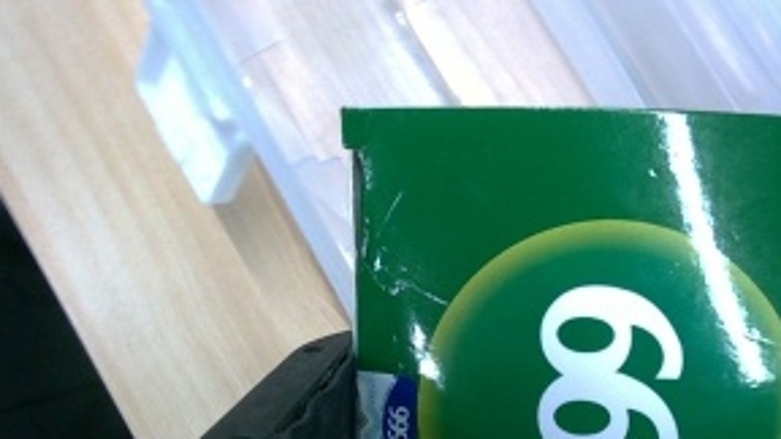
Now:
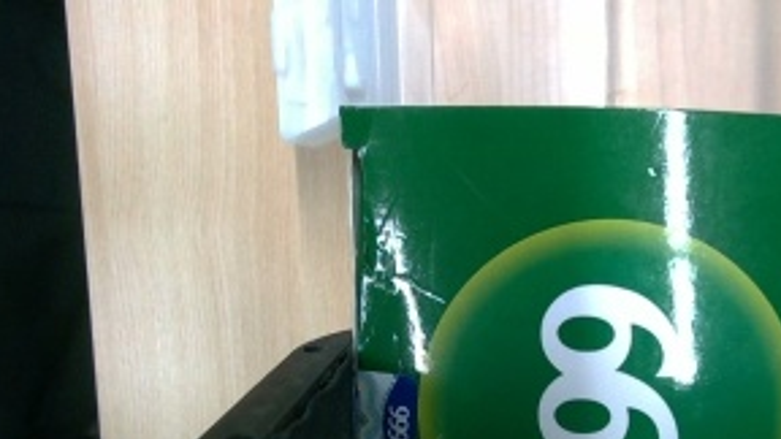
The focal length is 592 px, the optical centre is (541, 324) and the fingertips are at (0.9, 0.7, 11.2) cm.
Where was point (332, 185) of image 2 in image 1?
[268, 235]
